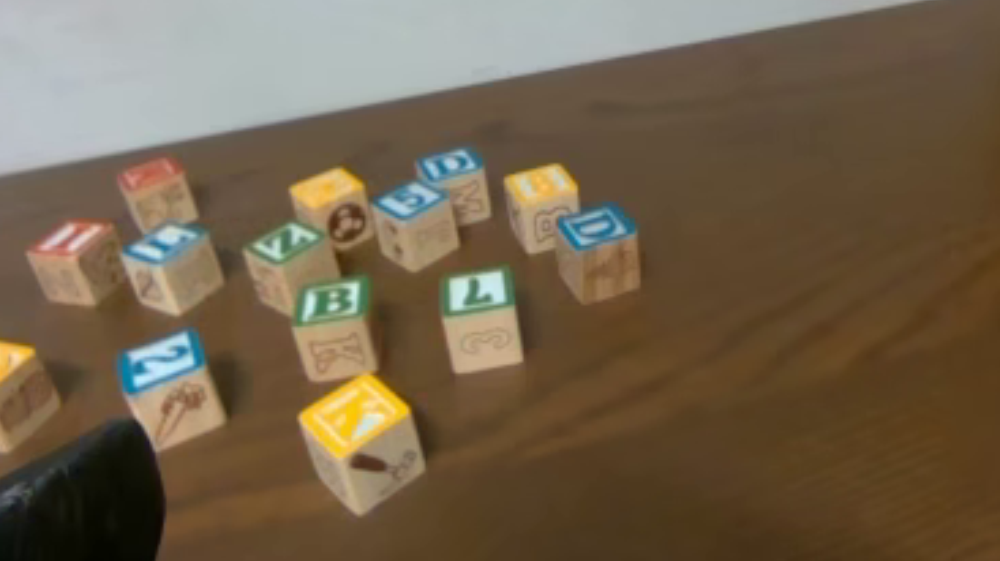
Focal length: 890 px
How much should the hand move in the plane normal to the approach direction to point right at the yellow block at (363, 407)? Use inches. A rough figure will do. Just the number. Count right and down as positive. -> [-3, 5]
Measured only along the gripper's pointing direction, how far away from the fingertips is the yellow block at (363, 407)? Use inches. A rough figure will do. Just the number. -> 7
